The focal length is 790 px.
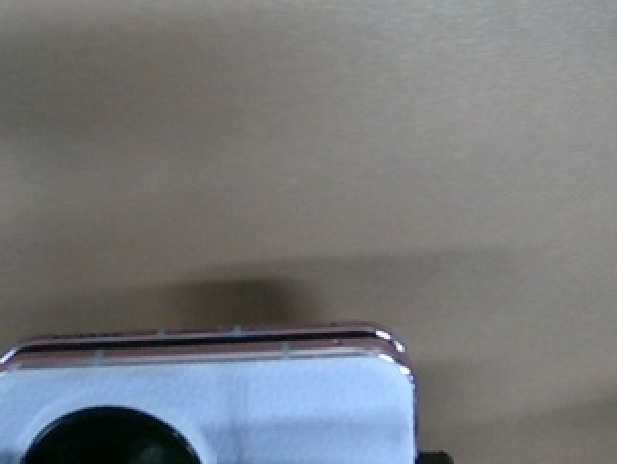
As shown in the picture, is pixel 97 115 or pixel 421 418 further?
pixel 421 418

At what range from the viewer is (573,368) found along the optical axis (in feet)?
0.622

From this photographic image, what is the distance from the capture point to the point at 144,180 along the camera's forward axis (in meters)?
0.168

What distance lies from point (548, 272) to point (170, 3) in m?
0.103

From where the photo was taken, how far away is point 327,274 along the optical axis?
0.584ft

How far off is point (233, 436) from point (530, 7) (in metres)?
0.107

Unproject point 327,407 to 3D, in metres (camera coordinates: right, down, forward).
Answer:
(0.003, 0.028, 0.130)

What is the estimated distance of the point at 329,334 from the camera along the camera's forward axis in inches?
5.38

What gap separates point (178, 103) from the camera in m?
0.165

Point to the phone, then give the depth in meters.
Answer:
(280, 452), 0.131 meters

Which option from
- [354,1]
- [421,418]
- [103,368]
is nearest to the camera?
[103,368]

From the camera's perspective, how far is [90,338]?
13.5cm

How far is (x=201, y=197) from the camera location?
0.560 ft

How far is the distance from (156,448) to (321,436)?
0.088 ft

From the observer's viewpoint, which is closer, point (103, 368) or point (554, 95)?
point (103, 368)

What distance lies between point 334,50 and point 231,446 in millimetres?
83

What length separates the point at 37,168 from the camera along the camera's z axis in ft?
0.543

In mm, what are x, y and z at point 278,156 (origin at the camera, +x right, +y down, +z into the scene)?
(-7, -16, 170)
